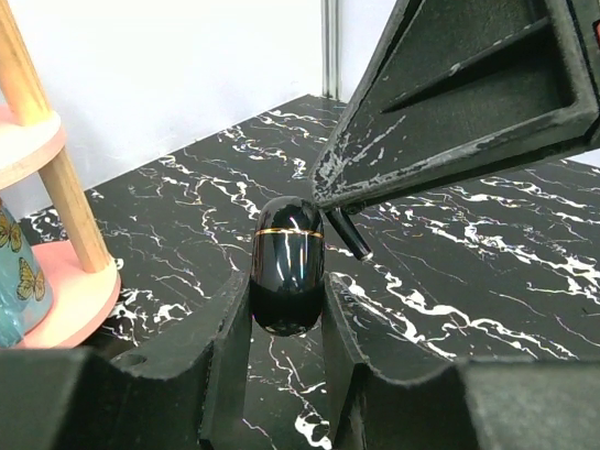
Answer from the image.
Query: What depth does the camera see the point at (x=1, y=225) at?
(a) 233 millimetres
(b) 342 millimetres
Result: b
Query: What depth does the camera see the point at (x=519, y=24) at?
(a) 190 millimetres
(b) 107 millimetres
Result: b
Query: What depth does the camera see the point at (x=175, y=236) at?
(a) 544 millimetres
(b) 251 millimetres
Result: a
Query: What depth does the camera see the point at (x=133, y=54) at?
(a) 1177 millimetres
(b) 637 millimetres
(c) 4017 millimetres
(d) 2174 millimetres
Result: b
